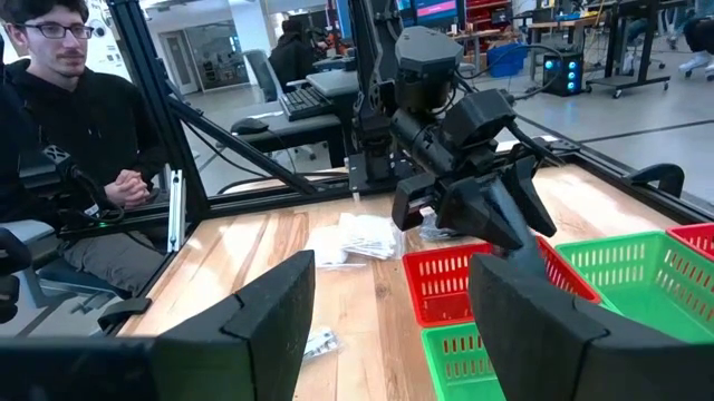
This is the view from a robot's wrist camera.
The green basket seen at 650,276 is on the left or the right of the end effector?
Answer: right
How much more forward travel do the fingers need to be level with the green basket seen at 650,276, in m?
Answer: 0.227
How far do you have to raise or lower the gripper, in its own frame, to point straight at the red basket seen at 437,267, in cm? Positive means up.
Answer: -15.7
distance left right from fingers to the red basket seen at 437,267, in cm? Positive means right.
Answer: +7.9
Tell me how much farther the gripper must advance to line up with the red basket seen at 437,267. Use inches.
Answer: 10.3
